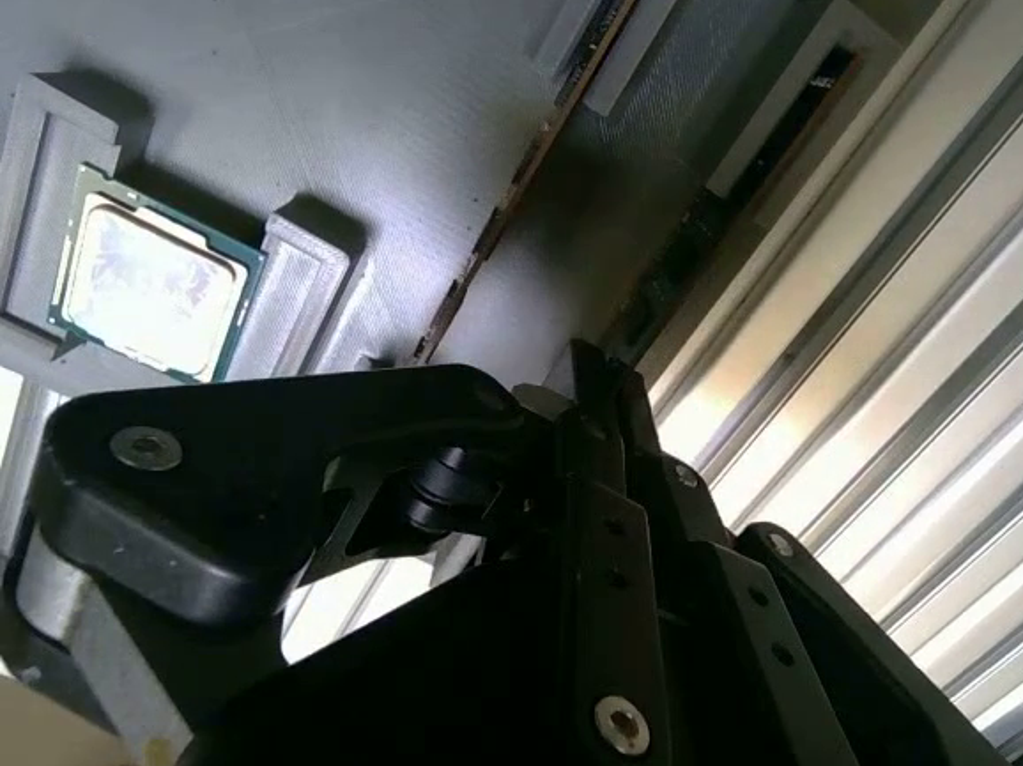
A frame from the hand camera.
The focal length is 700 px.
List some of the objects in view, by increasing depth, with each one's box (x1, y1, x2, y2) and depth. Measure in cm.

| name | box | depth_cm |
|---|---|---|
| gray plastic holder | [0, 73, 170, 396] | 13.0 |
| gray plastic holder | [227, 212, 350, 380] | 14.4 |

